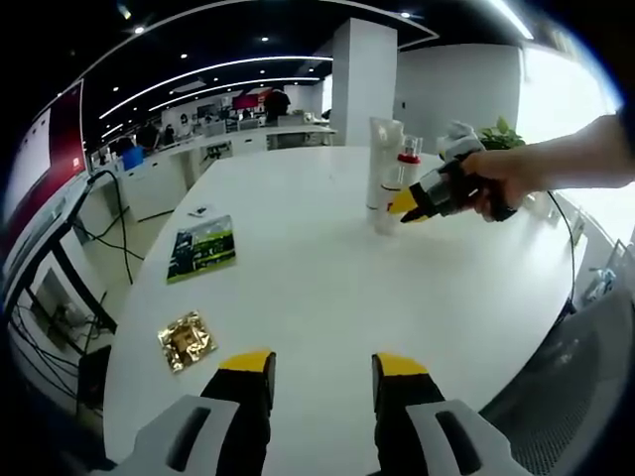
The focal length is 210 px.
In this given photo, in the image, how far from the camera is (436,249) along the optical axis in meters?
0.320

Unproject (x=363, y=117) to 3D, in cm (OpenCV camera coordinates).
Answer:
(49.4, -181.0, 221.6)

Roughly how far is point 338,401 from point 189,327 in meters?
0.180

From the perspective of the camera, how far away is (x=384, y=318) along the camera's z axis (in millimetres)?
218

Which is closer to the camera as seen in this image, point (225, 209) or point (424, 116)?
point (225, 209)

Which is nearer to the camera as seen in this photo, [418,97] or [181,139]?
[418,97]

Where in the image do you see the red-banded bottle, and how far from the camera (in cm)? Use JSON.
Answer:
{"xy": [405, 167], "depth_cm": 30.5}

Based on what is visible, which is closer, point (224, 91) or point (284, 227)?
point (284, 227)

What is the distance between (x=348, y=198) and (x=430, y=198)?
22.9 centimetres

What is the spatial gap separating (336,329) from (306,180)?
0.455 meters

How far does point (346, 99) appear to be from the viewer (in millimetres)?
2053

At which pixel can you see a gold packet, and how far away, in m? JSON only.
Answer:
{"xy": [186, 340], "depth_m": 0.182}

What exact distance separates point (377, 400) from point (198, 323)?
0.686ft

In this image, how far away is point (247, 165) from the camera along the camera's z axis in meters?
0.733

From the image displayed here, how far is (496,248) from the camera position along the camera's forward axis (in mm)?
333

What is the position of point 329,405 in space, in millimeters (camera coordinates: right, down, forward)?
(4, 125, 147)

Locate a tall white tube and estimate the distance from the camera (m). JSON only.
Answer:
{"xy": [382, 164], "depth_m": 0.292}

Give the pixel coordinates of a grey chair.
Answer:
[596,367]

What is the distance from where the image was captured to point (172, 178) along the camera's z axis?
1.935m

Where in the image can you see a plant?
(500, 138)

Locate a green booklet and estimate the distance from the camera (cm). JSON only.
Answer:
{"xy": [201, 250], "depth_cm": 30.3}

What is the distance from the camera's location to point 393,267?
0.929 feet

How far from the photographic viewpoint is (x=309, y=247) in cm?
31.5
